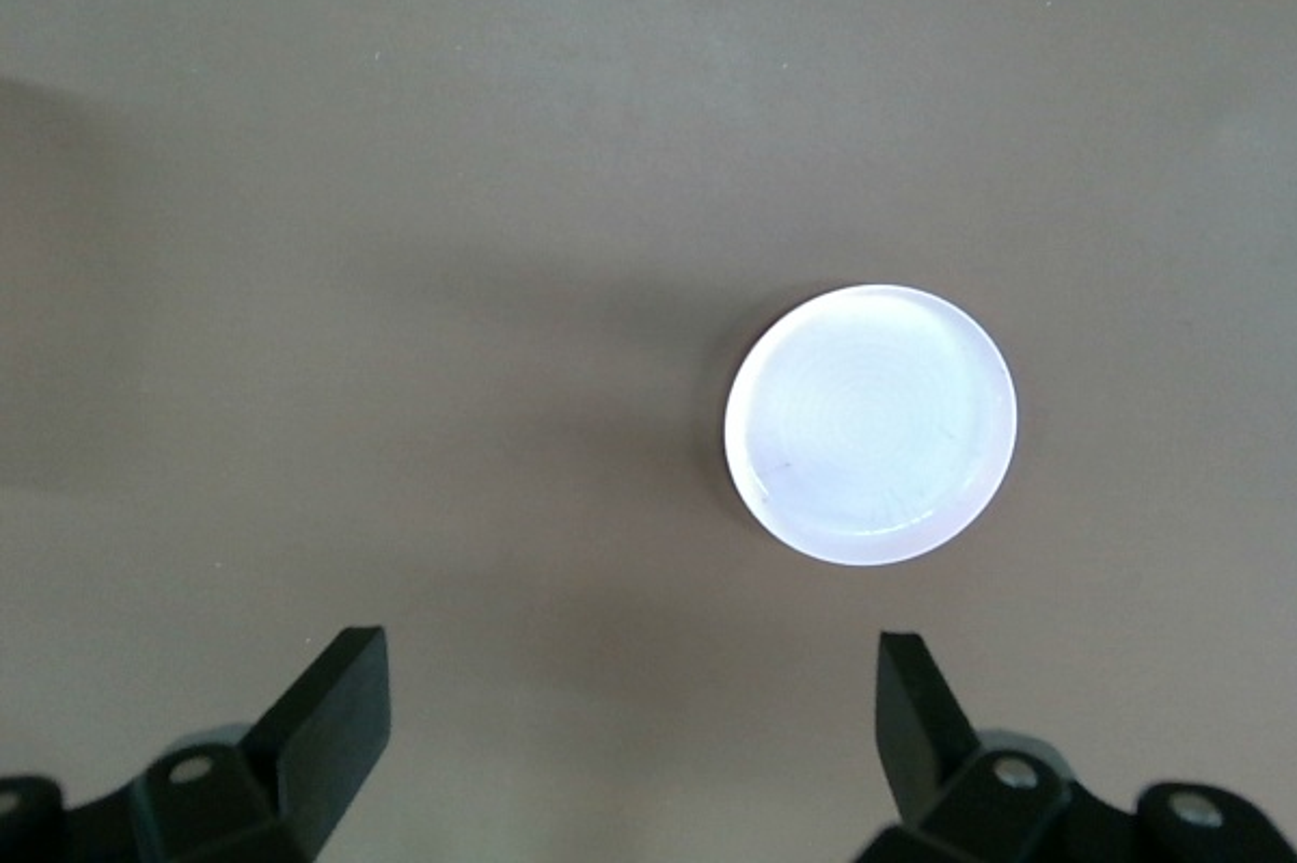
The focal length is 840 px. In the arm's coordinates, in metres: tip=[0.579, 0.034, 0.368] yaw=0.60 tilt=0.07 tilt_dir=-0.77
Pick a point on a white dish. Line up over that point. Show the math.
White dish: at (870, 415)
Going straight down, the gripper lands at: (664, 335)
Gap right in the picture ≈ 0.131 m
Gap up in the picture ≈ -0.053 m
Picture right, in the arm's axes = (cos(yaw), sin(yaw)) = (cos(0.60), sin(0.60)) = (0.825, 0.565)
Picture up, in the arm's axes = (-sin(yaw), cos(yaw)) = (-0.565, 0.825)
Move = gap right · picture right + gap up · picture up = 0.131 · (0.825, 0.565) + (-0.053) · (-0.565, 0.825) = (0.138, 0.030) m
Target = tip + move = (0.579, 0.034) + (0.138, 0.030) = (0.717, 0.064) m
Length of the move = √(0.138² + 0.030²) = 0.141 m
Lined up to begin with (within 0.02 m)? 0.141 ≥ 0.02, so no
